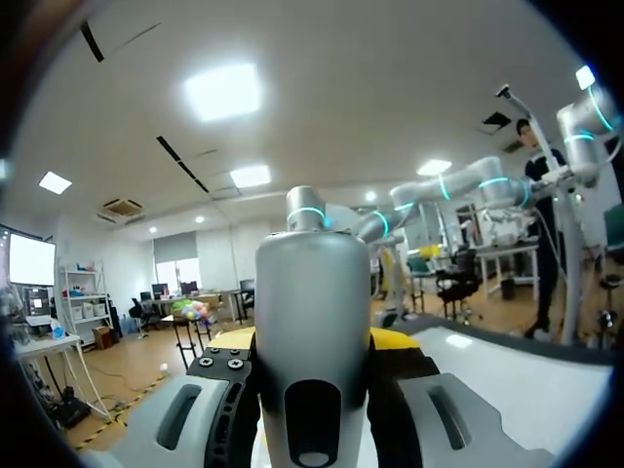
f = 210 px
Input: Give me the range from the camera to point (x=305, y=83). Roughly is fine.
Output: 1.5 m
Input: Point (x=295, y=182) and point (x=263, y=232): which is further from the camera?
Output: point (x=263, y=232)
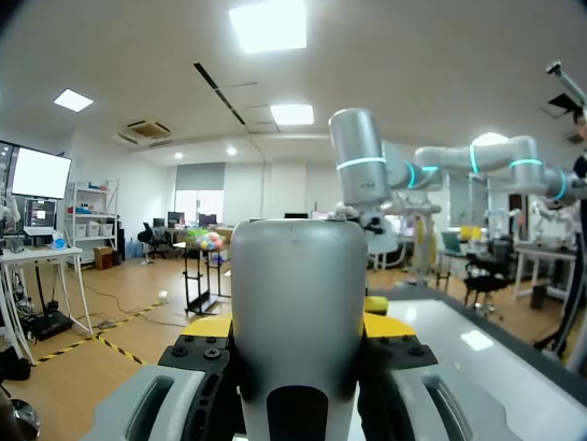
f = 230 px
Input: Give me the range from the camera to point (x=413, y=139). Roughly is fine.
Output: 3.7 m
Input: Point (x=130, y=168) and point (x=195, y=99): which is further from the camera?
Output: point (x=130, y=168)
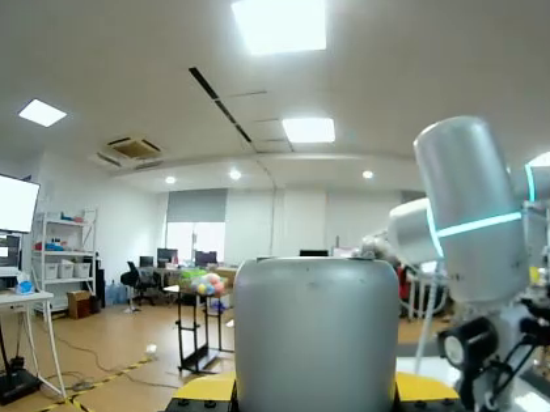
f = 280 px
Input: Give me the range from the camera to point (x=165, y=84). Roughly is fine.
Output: 2.4 m
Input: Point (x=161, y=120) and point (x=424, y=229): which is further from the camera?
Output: point (x=161, y=120)
